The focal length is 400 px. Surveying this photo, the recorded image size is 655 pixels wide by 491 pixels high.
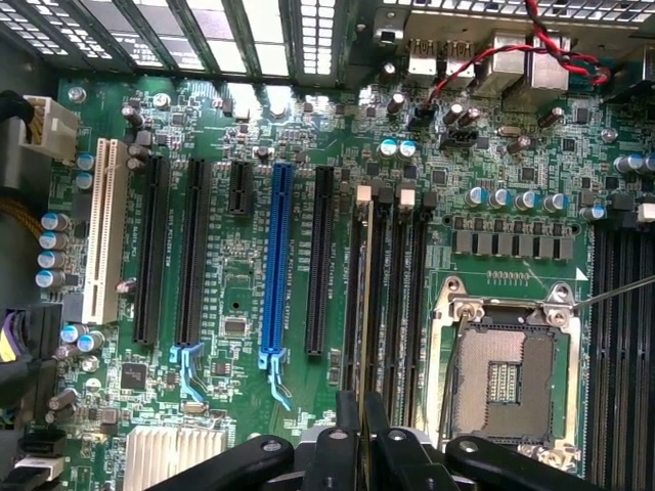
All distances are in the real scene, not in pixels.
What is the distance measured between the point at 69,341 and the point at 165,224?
0.07 m

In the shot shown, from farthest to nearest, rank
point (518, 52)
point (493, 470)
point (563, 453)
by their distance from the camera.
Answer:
point (563, 453) → point (518, 52) → point (493, 470)

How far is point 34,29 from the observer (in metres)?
0.17

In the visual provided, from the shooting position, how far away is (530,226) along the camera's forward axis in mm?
204

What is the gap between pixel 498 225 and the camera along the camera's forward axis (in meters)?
0.20

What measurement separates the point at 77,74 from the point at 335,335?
18.4cm

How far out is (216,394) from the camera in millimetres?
197

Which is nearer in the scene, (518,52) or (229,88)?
(518,52)

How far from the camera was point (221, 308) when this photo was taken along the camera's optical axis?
199mm

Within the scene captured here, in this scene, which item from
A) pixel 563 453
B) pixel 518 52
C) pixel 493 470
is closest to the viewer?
pixel 493 470

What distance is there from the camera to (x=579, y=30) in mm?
174

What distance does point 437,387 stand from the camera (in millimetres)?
199

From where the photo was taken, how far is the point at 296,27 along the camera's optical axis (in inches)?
6.07

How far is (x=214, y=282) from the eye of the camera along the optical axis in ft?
0.65

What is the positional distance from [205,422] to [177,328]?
49 millimetres

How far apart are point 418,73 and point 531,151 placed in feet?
0.24

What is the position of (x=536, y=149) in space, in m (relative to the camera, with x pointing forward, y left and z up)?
(0.206, -0.108, 0.052)

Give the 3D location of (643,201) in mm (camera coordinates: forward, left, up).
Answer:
(205, -163, 25)

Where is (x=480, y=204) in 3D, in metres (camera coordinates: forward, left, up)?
(0.202, -0.077, 0.023)

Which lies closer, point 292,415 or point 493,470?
point 493,470

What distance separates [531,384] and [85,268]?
0.23 meters

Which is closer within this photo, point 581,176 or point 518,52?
point 518,52

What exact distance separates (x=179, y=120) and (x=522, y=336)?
204 millimetres
